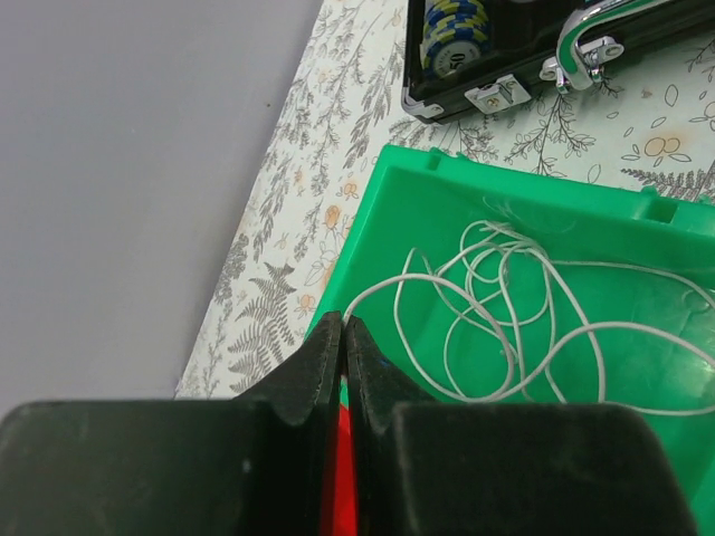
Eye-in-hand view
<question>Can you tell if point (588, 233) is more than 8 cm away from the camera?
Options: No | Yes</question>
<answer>Yes</answer>
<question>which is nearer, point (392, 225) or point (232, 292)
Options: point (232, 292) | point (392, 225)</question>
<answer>point (392, 225)</answer>
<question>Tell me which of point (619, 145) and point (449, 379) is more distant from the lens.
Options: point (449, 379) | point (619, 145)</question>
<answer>point (449, 379)</answer>
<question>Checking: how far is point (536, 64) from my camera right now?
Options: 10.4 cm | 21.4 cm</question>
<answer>21.4 cm</answer>
